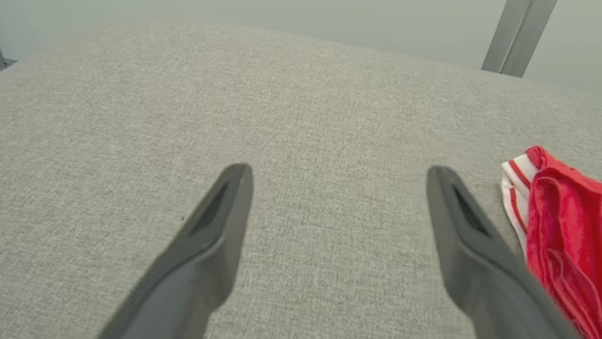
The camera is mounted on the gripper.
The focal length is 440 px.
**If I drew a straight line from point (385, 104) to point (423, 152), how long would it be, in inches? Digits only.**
2.6

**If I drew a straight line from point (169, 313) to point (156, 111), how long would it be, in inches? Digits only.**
10.4

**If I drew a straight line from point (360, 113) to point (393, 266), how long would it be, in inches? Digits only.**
5.6

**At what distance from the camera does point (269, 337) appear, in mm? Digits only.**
192

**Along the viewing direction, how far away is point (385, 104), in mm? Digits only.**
345

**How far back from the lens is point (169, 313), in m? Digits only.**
0.068

